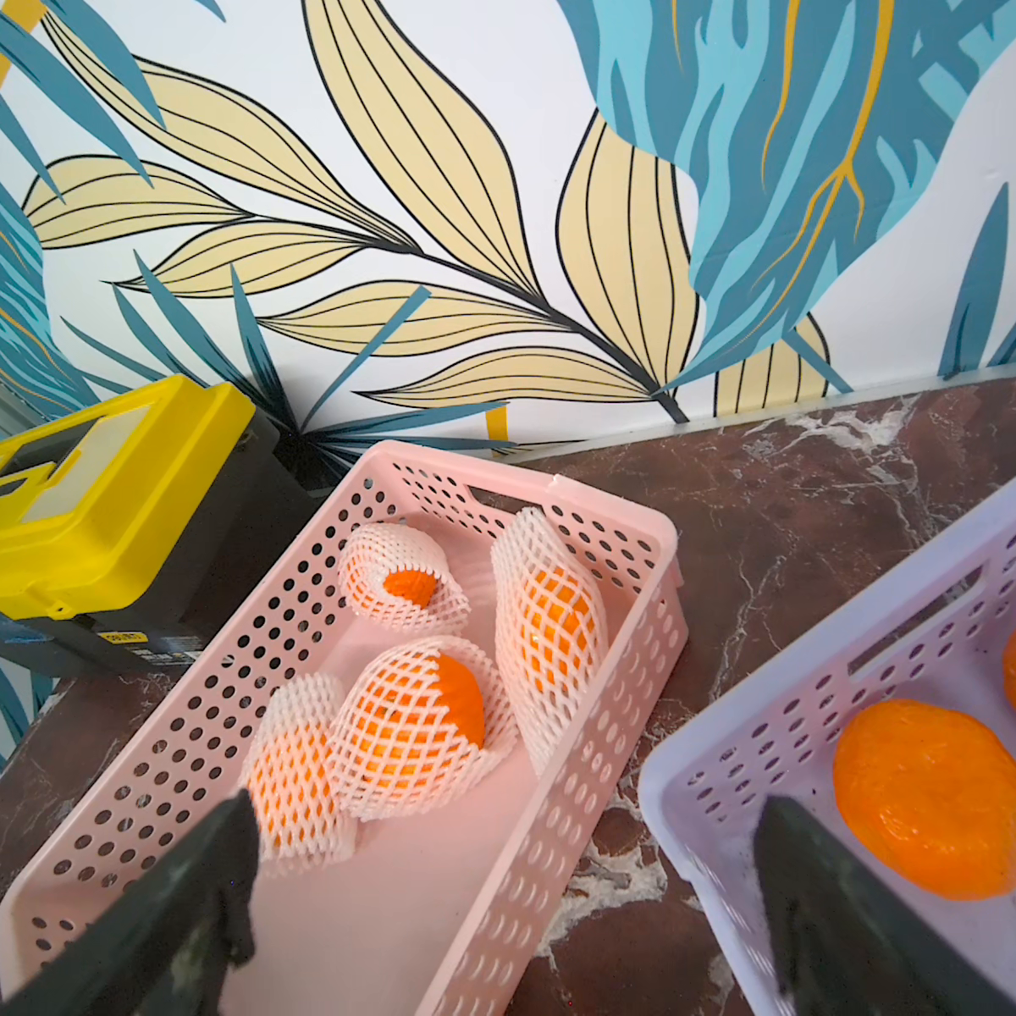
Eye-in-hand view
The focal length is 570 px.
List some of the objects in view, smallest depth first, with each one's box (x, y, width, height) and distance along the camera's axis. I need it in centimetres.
foam net wrapped fruit: [491, 509, 116, 263]; 28.5 cm
orange fruit: [520, 567, 78, 125]; 29.0 cm
foam net wrapped fruit: [331, 636, 187, 184]; 29.0 cm
orange fruit: [353, 654, 133, 135]; 29.0 cm
foam net wrapped fruit: [245, 673, 114, 202]; 30.9 cm
orange fruit: [246, 723, 90, 134]; 31.9 cm
foam net wrapped fruit: [338, 523, 131, 111]; 36.2 cm
orange fruit: [383, 570, 56, 40]; 37.1 cm

